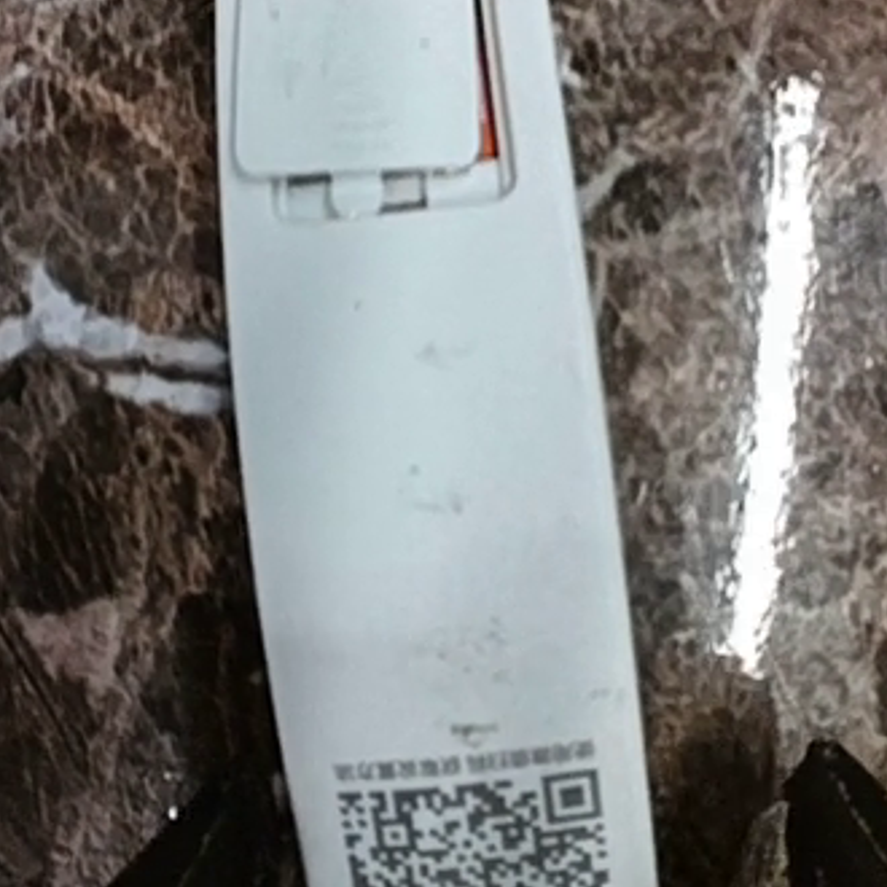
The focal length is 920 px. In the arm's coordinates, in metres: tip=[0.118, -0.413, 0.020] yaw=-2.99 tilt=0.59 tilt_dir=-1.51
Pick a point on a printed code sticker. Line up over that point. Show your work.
Printed code sticker: at (469, 864)
Spot straight below the gripper: (536, 798)
Offset right in the image ≈ -0.007 m
Offset up in the image ≈ -0.002 m
Image right, in the arm's axes = (cos(yaw), sin(yaw)) = (cos(-2.99), sin(-2.99)) = (-0.989, -0.151)
Image up, in the arm's axes = (-sin(yaw), cos(yaw)) = (0.151, -0.989)
Move = offset right × image right + offset up × image up = -0.007 × (-0.989, -0.151) + (-0.002) × (0.151, -0.989) = (0.007, 0.003) m
Goal = tip + move = (0.118, -0.413) + (0.007, 0.003) = (0.125, -0.410) m
Distance to move = √(0.007² + 0.003²) = 0.008 m
Already lined up (within 0.02 m)? 0.008 < 0.02, so yes
